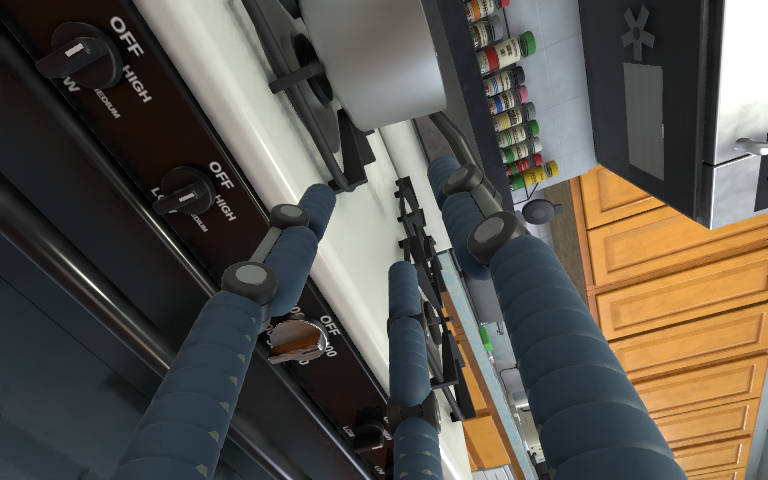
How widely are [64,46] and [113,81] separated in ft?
0.084

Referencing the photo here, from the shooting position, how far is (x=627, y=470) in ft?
0.133

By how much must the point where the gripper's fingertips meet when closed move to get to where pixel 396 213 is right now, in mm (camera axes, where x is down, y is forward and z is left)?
(-45, 497, -22)

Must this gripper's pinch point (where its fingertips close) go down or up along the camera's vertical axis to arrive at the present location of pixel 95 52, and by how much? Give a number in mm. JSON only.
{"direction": "up", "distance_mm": 95}

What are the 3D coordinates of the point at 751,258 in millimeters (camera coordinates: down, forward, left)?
(72, 1340, -1430)

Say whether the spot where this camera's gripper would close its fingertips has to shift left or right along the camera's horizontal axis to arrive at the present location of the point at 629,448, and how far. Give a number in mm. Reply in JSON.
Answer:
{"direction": "right", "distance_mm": 28}

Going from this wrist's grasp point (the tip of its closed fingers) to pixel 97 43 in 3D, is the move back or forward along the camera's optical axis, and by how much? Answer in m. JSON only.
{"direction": "forward", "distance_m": 0.020}

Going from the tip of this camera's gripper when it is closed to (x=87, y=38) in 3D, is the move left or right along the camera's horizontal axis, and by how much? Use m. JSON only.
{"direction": "left", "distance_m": 0.159}

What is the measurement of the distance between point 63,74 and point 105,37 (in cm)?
3.1

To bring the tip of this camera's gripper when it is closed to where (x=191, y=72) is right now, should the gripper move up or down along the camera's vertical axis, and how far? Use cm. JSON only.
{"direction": "up", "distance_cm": 9.3}

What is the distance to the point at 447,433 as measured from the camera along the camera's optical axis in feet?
1.444

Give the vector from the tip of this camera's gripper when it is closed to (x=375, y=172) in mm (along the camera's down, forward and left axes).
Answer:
(-110, 426, 17)

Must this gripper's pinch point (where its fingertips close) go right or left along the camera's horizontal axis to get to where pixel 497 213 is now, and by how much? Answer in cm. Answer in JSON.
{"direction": "right", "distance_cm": 2.8}

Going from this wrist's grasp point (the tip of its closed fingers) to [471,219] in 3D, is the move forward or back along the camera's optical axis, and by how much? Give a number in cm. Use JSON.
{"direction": "back", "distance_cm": 6.4}

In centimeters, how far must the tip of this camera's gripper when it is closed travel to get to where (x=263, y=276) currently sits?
8.0

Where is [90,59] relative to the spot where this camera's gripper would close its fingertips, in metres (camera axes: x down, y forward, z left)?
(-0.093, 0.022, 0.164)

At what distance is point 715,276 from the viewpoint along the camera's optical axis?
139.2 centimetres

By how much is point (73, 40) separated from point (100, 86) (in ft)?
0.094

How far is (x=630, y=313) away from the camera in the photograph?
148.9 centimetres

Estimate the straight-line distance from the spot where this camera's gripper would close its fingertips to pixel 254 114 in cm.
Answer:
12.8
